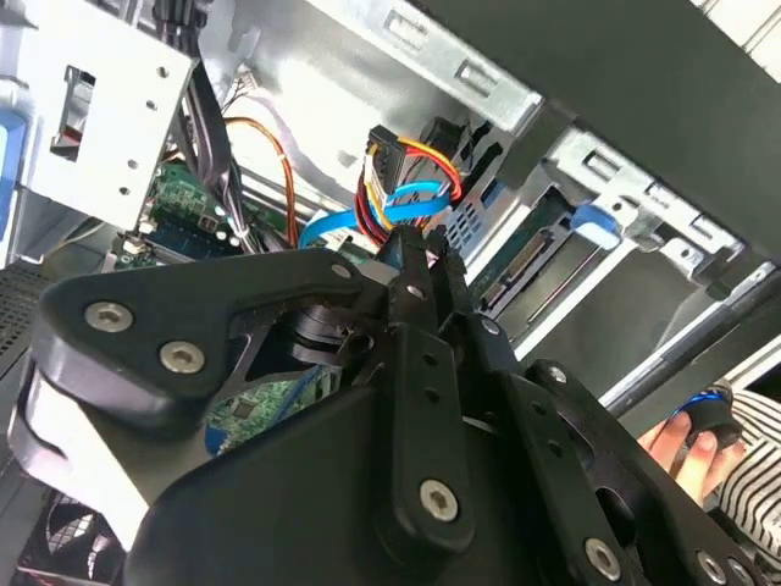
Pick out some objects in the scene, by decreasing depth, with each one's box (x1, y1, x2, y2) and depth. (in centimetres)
- green circuit board: [207, 369, 334, 450]; 42.4 cm
- green circuit board: [113, 251, 157, 272]; 32.7 cm
- black computer fan: [18, 493, 124, 585]; 31.7 cm
- green circuit board: [150, 164, 287, 233]; 30.3 cm
- blue flat cable: [299, 181, 450, 248]; 21.8 cm
- black power connector: [370, 126, 406, 194]; 18.9 cm
- black cable bundle: [153, 0, 266, 253]; 17.8 cm
- green circuit board: [469, 195, 567, 300]; 17.5 cm

